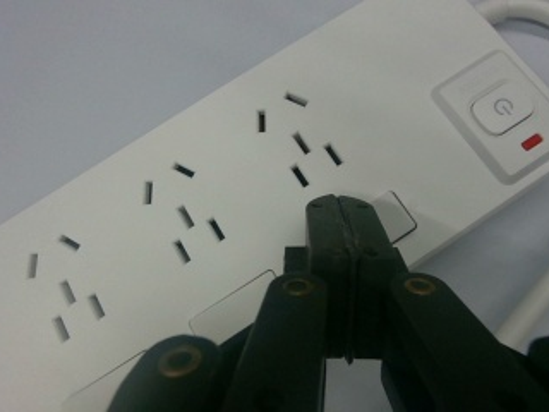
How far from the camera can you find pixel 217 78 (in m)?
0.161

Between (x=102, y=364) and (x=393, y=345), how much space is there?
0.297 ft

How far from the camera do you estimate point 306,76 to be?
127mm

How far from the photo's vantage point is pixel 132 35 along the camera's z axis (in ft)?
0.568

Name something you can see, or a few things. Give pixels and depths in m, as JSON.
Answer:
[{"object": "power button", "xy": [500, 107], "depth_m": 0.111}, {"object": "power strip", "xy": [198, 129], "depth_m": 0.130}, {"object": "red indicator", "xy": [530, 143], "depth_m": 0.107}]

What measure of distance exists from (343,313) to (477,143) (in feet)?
0.238

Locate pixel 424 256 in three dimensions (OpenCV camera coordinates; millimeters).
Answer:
(45, 15, 109)

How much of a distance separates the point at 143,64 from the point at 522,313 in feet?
0.568

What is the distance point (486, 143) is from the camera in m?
0.110

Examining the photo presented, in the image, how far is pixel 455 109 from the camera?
0.375ft

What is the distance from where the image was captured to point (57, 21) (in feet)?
0.595

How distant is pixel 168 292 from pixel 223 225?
26 millimetres

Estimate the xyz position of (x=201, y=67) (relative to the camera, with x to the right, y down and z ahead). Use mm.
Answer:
(-31, -60, 164)

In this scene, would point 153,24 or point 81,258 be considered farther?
point 153,24

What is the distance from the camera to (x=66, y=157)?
0.164 meters

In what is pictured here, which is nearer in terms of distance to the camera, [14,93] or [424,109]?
[424,109]

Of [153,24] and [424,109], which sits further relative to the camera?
[153,24]

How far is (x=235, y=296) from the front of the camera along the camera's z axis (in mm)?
114
